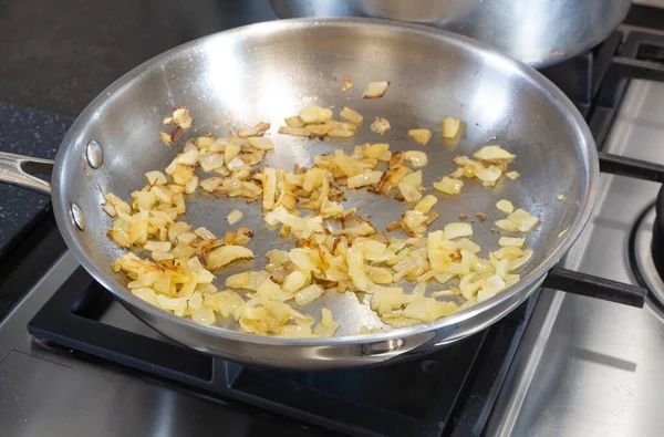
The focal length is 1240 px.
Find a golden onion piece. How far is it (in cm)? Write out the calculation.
Pixel: (226, 256)
Edges: (205, 261), (250, 250)
Span in pixels = √((250 - 205)² + (261 - 250)²) = 46 px
Actual span ≈ 2.4 cm
Depth = focal length × actual span / span in pixels = 1240 × 2.4 / 46 = 64.7 cm
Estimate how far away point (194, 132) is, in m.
0.727
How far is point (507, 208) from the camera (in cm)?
67.2
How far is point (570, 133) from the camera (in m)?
0.654
